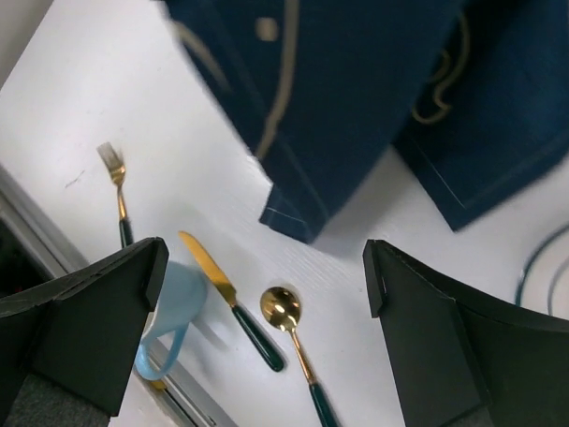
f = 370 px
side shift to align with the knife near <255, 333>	left 0.018 m
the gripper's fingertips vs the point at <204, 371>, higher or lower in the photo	higher
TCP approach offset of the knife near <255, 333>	0.061 m
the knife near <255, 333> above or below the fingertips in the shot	below
